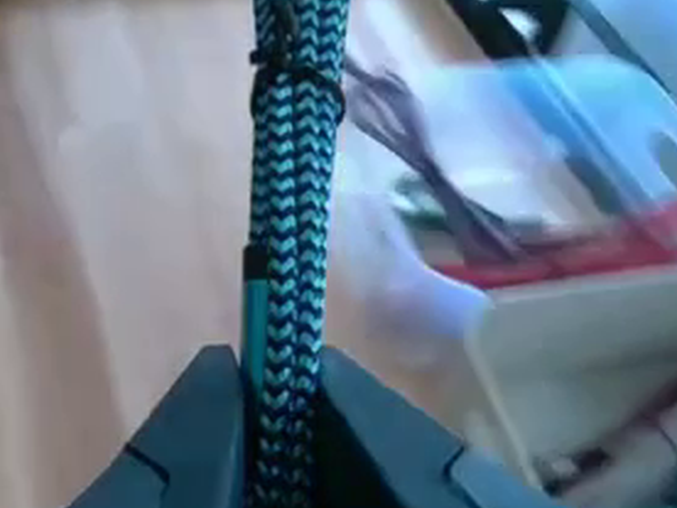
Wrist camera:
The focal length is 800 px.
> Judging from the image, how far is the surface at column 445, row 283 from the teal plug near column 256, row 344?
Approximately 0.268m
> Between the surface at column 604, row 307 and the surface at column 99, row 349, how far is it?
Approximately 0.237m
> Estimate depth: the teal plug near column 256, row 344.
Approximately 0.091m
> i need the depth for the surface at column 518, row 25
Approximately 0.617m
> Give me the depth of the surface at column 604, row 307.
Approximately 0.386m
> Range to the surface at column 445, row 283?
Approximately 0.354m
